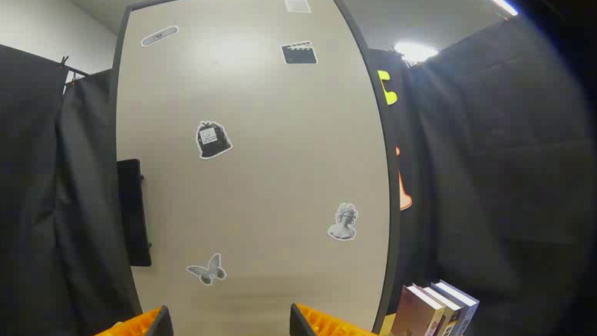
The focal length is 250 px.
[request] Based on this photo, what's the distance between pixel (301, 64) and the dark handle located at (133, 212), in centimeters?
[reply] 31.3
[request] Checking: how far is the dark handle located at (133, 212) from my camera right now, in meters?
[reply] 0.258
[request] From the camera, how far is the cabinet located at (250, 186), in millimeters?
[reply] 293
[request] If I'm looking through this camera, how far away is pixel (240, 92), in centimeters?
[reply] 30.3
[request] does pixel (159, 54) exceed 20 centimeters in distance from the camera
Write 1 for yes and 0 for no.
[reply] 1
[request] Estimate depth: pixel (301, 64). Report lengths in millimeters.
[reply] 319
